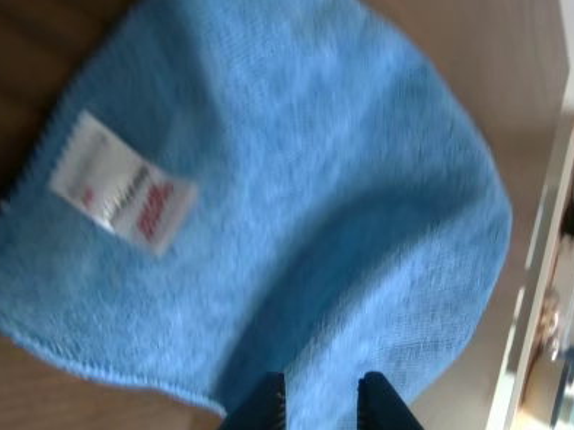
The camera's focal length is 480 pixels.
Input: Suppose the white tag near (136, 201) moved straight down the image without any sideways drift. Would it end up in the left half of the frame?
Output: yes
Input: Which way should a virtual pan shift the view, left or right, so that the white tag near (136, 201) drifts toward the edge?
Output: right
